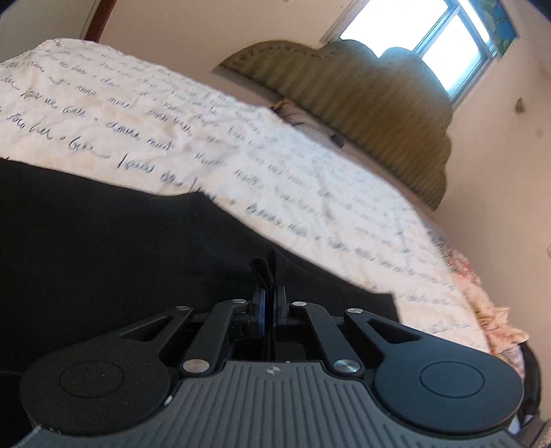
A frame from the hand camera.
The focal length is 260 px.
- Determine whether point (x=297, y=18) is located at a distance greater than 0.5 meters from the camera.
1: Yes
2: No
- 1
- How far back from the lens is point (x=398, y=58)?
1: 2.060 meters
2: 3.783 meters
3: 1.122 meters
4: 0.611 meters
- 3
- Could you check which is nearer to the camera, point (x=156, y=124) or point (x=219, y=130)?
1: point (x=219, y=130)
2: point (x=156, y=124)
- 2
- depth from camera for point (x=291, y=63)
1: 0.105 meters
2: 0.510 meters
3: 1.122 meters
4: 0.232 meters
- 3
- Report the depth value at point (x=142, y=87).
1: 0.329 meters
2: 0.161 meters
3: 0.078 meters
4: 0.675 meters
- 1
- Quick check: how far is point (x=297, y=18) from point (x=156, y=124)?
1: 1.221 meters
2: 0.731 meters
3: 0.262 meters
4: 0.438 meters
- 1
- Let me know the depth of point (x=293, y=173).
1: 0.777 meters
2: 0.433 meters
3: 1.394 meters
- 2
